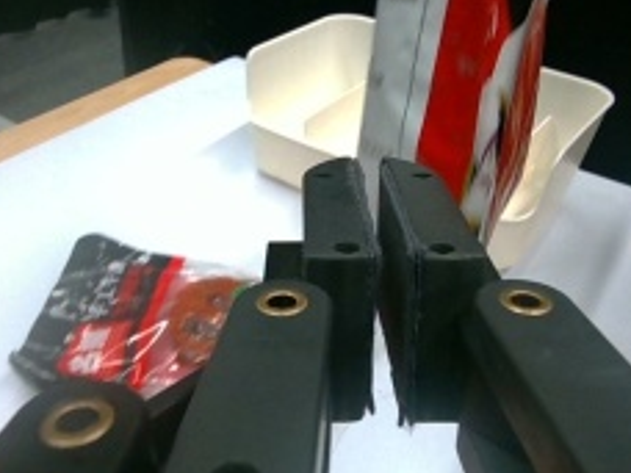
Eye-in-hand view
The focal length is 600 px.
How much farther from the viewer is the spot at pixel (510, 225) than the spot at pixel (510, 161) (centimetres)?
18.1
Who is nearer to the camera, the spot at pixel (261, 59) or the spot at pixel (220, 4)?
spot at pixel (261, 59)
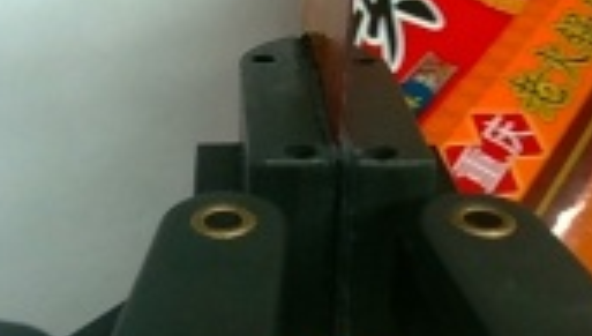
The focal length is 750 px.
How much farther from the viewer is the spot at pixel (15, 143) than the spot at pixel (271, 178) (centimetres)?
3.2
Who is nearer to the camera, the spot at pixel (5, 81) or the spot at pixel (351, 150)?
spot at pixel (351, 150)
